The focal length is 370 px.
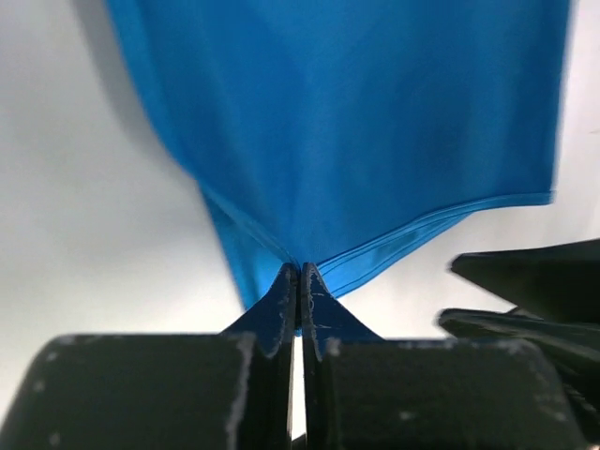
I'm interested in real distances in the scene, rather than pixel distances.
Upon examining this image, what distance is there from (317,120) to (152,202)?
0.09 m

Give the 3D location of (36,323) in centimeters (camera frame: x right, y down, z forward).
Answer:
(-10.6, 3.8, 14.4)

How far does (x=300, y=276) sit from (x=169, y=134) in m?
0.07

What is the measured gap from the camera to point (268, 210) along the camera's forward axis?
0.587 feet

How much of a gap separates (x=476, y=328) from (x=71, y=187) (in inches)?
7.23

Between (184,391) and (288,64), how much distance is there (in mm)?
155

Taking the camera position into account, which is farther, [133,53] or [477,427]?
[133,53]

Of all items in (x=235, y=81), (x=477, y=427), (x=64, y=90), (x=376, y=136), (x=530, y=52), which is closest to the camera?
(x=477, y=427)

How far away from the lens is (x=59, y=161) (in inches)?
5.09

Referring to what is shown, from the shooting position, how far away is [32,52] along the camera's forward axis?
11.6cm

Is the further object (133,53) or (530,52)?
(530,52)

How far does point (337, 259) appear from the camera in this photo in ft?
0.70

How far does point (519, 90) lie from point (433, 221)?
10.3 centimetres

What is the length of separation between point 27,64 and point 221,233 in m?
0.09

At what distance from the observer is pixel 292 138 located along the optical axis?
17.4cm

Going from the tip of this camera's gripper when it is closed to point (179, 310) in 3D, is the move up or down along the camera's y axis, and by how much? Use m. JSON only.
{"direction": "down", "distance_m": 0.022}

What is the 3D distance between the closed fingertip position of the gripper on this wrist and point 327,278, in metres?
0.07

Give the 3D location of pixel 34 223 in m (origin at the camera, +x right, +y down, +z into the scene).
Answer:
(-0.098, -0.002, 0.132)

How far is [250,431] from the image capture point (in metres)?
0.04

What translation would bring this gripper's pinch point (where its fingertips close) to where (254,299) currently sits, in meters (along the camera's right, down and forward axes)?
(-0.023, 0.019, 0.041)

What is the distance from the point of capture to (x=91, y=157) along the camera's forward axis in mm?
134

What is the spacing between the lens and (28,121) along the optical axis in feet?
0.40

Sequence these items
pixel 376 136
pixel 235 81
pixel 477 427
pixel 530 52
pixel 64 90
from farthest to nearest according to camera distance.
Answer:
pixel 530 52
pixel 376 136
pixel 235 81
pixel 64 90
pixel 477 427

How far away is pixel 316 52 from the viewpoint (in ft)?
0.54

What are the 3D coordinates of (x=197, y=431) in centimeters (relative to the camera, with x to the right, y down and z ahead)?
(-0.9, 1.6, 2.9)

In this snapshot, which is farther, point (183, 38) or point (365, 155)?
point (365, 155)

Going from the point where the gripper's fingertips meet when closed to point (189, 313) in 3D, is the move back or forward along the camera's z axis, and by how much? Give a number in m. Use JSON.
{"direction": "forward", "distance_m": 0.029}
